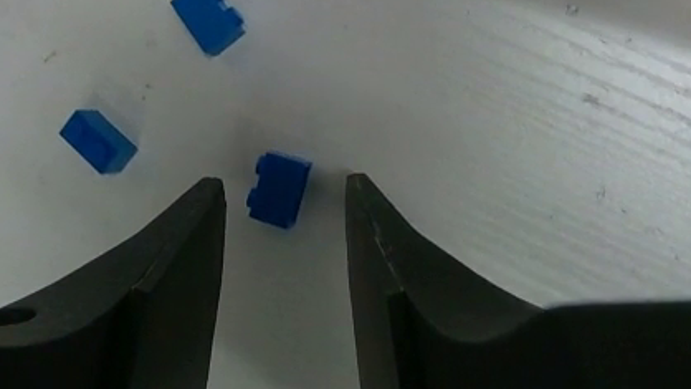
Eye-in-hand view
**If the tiny blue brick seen at column 214, row 25 were pushed to the left in the image, would it end up nearer the photo's centre?**
no

**If paint floods the photo upward from the bottom, does the dark blue lego seen at column 273, row 201 stay clear of it longer than the tiny blue brick seen at column 214, row 25?**
no

